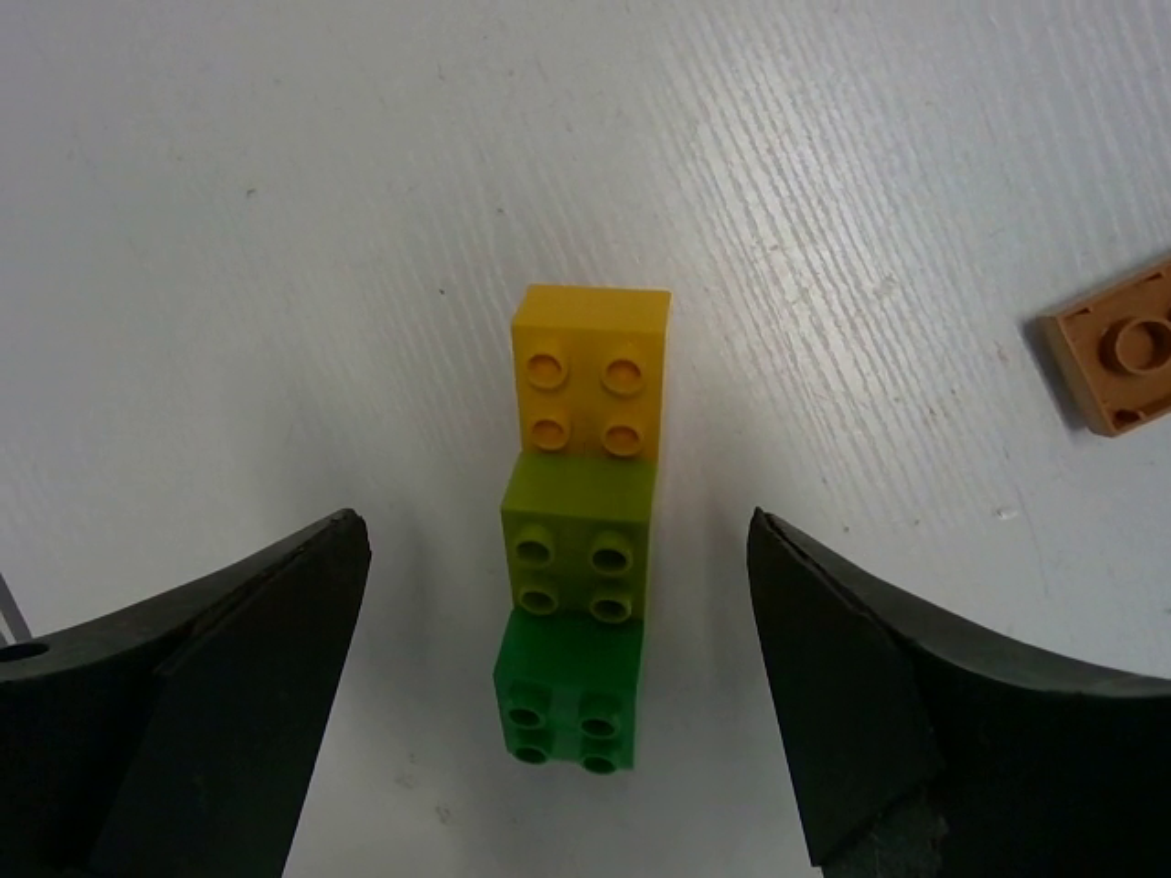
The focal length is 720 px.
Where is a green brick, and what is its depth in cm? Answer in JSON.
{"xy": [568, 668], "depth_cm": 15.5}
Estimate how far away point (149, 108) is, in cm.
20.0
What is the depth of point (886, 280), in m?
0.18
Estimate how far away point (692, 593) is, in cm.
19.6
